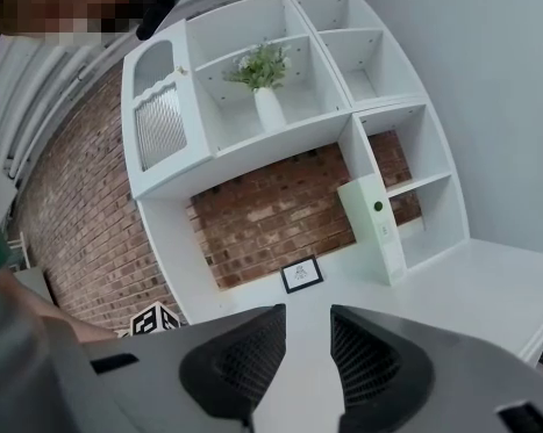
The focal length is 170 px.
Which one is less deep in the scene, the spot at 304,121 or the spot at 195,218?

the spot at 304,121

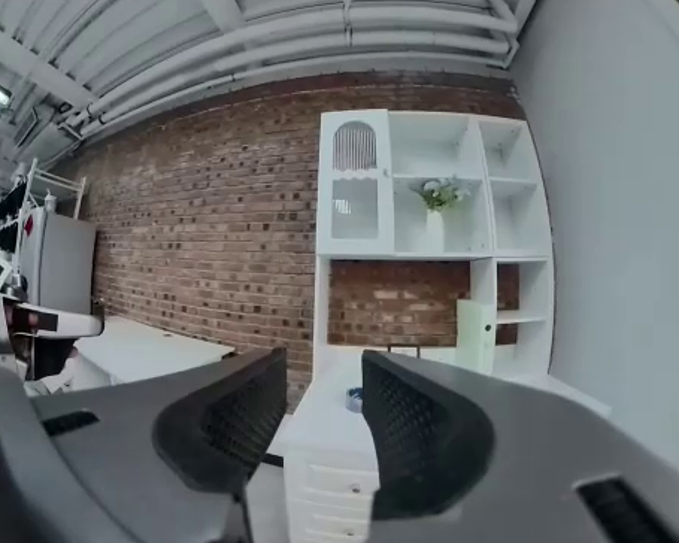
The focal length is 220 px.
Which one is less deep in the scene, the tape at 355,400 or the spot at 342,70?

the tape at 355,400

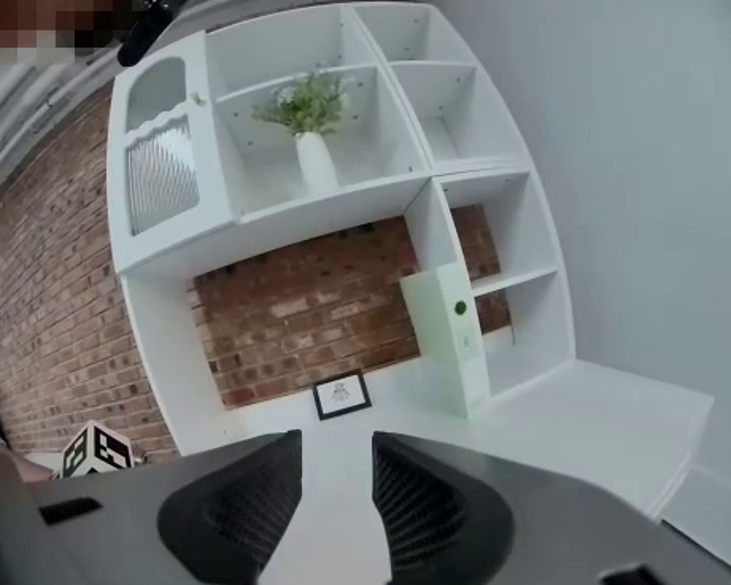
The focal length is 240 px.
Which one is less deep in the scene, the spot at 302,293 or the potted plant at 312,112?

the potted plant at 312,112

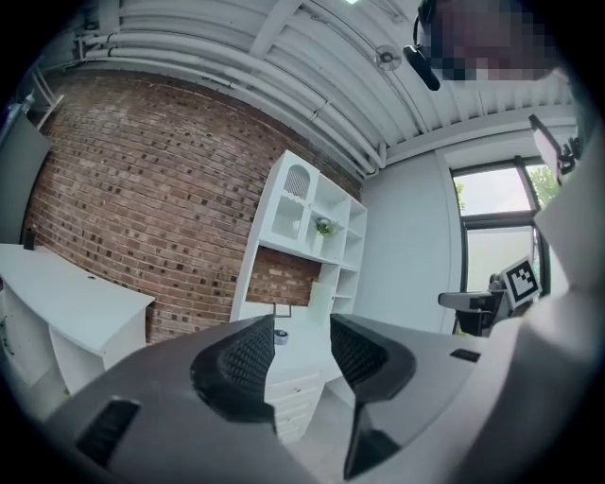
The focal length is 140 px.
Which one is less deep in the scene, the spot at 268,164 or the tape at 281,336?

the tape at 281,336

